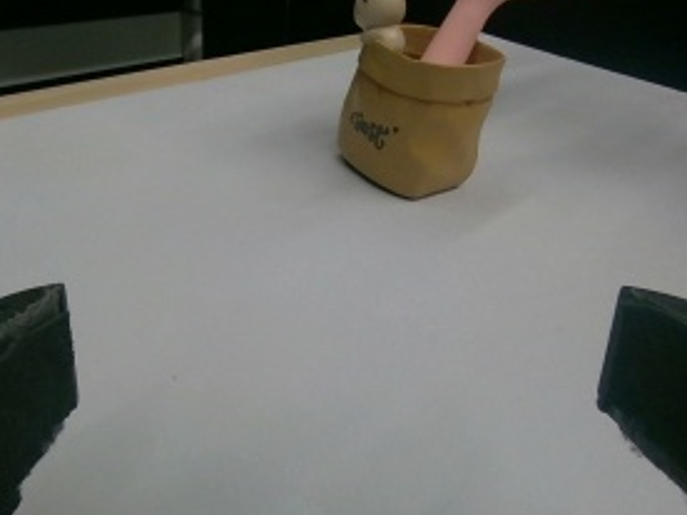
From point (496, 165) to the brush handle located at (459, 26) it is 10.5 cm.
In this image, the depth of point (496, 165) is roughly 37.6 cm.
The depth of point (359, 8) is 29.3 cm.
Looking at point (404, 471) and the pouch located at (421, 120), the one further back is the pouch located at (421, 120).
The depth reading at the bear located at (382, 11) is 29.0 cm.
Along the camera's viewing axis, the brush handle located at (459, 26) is 30.4 cm out.
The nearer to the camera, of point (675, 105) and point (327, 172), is point (327, 172).
